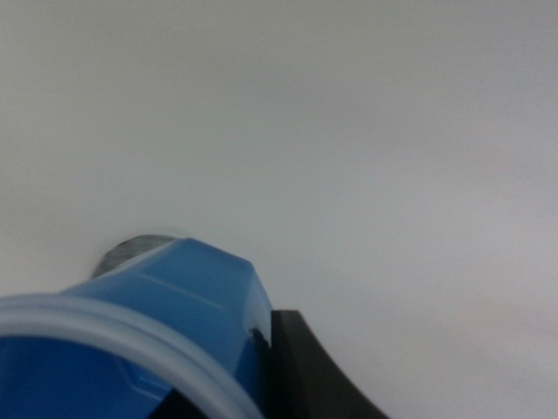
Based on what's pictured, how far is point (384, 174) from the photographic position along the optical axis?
30.5 cm

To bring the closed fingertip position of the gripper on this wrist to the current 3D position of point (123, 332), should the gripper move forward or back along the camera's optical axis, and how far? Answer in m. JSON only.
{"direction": "forward", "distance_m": 0.024}

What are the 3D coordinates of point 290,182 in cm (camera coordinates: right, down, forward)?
(0.6, -1.6, 31.3)

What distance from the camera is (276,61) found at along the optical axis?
320 millimetres

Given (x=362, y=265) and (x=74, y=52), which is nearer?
(x=362, y=265)

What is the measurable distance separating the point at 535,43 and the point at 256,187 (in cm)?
17.1

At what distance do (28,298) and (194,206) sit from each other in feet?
0.392

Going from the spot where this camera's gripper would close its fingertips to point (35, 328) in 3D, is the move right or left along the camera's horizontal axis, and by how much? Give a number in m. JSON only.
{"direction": "left", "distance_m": 0.073}

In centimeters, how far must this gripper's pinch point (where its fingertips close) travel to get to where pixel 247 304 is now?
17.9

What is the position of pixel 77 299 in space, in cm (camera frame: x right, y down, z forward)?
(-6.8, 3.0, 17.3)

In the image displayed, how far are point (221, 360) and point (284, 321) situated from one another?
22mm

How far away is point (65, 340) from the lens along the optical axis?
0.155m

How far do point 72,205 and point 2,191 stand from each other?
5.2cm

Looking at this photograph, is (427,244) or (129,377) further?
(427,244)

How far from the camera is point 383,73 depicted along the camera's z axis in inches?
12.23

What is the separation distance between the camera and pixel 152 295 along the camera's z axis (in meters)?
0.168

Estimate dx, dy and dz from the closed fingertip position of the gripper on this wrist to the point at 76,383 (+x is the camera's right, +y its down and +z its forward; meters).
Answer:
(-0.059, 0.020, 0.037)

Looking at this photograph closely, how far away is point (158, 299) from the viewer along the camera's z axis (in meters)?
0.166

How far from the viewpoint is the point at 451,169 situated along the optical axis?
30.0cm

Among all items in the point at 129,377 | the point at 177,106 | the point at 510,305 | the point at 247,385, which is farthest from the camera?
the point at 177,106

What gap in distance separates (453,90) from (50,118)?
0.819ft

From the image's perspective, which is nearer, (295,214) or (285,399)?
(285,399)

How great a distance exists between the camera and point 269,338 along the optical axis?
0.966ft

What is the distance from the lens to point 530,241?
291 millimetres

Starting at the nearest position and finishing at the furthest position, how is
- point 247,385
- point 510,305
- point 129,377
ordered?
point 247,385, point 129,377, point 510,305

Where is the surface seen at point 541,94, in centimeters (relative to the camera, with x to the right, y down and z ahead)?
(14.0, -6.2, 29.7)

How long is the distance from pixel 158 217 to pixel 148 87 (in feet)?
0.272
